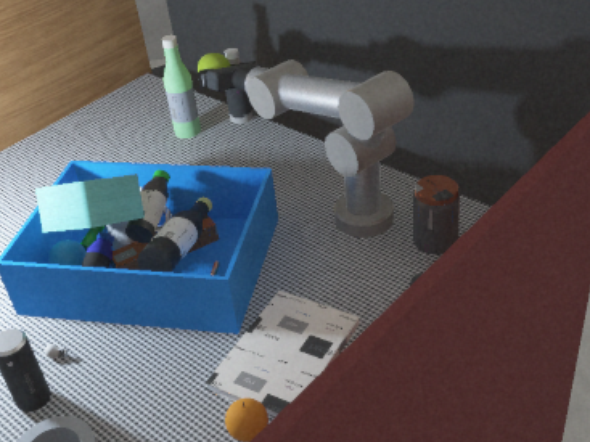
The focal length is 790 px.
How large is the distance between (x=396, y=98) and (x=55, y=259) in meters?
0.65

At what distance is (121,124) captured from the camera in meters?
1.85

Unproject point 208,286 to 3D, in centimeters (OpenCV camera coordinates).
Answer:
(-13.5, 10.2, 123.0)

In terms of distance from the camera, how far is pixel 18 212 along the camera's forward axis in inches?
63.45

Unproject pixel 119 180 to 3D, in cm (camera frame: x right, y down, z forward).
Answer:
(-28.8, -6.6, 129.5)

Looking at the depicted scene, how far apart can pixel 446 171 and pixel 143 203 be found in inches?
26.30

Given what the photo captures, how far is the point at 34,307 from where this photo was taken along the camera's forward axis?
1349mm

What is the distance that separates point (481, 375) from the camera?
1.14 metres

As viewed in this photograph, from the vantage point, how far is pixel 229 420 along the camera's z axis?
43.17 inches

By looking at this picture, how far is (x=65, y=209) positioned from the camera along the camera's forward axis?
1.29 m

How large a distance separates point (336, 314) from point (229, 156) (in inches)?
21.90

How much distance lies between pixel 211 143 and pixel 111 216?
20.15 inches

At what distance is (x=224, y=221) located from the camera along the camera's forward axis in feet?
4.99

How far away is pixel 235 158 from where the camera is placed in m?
1.70

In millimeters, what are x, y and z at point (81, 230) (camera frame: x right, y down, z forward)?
(-417, 18, 1540)

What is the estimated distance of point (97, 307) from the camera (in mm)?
1316
